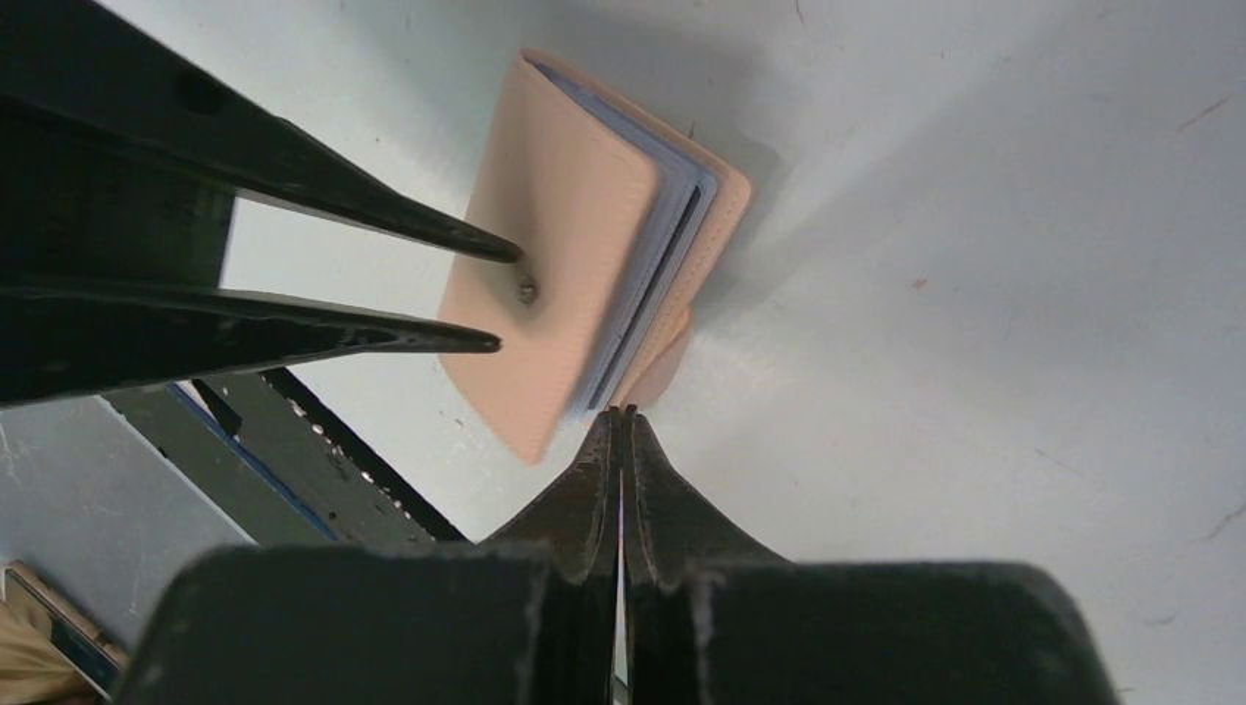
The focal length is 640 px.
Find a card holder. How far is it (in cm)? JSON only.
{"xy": [569, 182], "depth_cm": 16.6}
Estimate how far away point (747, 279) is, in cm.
19.2
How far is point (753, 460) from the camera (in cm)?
21.8
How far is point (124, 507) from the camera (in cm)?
42.2
